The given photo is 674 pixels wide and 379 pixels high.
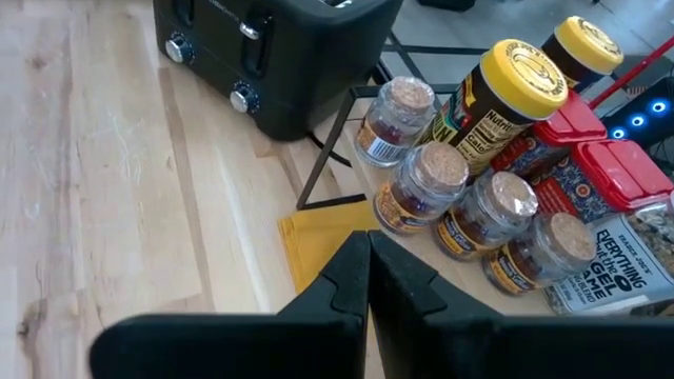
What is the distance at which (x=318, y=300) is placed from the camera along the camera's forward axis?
6.2cm

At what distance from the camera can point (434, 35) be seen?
225.2 centimetres

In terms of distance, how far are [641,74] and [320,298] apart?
3226 millimetres

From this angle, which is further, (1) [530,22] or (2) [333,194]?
(1) [530,22]

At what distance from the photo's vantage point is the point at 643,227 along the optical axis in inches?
7.24

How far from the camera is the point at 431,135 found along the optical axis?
0.229 meters

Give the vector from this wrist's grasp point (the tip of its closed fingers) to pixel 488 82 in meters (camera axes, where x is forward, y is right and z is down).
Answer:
(0.074, 0.072, -0.076)

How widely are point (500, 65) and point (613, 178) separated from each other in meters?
0.097

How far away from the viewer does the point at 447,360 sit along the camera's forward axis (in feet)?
0.159

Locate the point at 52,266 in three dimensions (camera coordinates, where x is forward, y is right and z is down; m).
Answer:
(0.284, -0.239, 0.066)

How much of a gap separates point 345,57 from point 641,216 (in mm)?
299

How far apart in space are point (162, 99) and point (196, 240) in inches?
7.49

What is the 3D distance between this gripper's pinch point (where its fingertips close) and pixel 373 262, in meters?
0.024

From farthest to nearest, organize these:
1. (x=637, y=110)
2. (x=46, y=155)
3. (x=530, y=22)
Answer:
(x=530, y=22) → (x=637, y=110) → (x=46, y=155)

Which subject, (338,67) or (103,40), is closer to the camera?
(338,67)

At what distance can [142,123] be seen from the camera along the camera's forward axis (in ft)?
1.258

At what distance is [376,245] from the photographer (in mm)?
89

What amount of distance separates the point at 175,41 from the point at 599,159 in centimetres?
42.9

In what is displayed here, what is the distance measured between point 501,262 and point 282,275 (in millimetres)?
207

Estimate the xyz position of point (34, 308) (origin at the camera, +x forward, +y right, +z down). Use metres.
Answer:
(0.266, -0.238, 0.095)

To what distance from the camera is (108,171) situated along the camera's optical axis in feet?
1.126

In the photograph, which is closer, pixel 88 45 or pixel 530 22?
pixel 88 45

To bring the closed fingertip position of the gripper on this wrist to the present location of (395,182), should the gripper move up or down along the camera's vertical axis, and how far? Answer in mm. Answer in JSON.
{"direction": "up", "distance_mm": 22}

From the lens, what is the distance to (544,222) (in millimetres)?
196

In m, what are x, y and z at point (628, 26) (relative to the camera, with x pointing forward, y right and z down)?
(3.457, 2.999, -1.656)

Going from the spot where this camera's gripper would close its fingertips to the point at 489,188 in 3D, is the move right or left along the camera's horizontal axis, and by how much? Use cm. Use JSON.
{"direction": "right", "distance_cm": 7.8}

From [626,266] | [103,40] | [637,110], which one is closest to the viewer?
[626,266]
